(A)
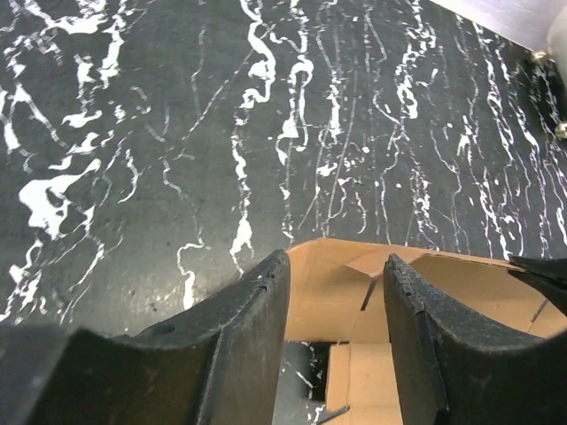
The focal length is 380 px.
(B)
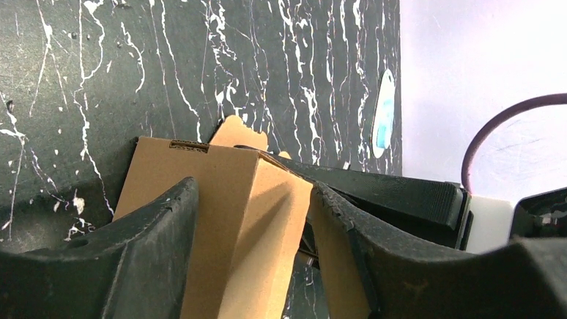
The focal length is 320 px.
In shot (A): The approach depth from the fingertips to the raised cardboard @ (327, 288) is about 0.05 meters.
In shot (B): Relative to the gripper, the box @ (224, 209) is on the left.
